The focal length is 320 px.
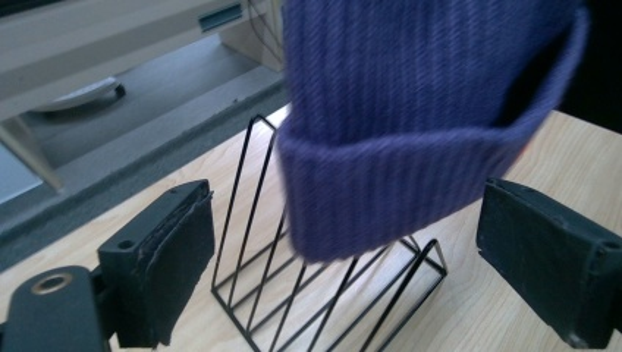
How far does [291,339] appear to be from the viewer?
299 millimetres

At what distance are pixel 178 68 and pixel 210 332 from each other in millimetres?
1806

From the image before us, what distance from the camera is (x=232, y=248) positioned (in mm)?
368

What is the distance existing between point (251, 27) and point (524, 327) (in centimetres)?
175.3

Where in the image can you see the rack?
(294, 292)

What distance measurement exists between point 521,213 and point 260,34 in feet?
5.90

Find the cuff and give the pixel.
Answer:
(382, 182)

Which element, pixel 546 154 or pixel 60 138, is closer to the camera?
pixel 546 154

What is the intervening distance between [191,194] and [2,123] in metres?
1.40

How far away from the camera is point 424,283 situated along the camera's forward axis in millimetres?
328

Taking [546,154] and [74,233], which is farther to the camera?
[546,154]

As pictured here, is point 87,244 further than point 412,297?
Yes

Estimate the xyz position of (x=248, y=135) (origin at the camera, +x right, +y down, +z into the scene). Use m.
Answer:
(-0.048, -0.031, 0.243)

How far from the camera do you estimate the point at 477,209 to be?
386 millimetres

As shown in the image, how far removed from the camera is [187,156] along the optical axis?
132.9 cm

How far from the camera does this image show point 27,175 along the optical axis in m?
1.13

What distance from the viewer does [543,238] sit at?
0.07m

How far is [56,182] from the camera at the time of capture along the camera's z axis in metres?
1.21

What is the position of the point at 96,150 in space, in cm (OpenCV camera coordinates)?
(-93.4, -11.3, 137.1)
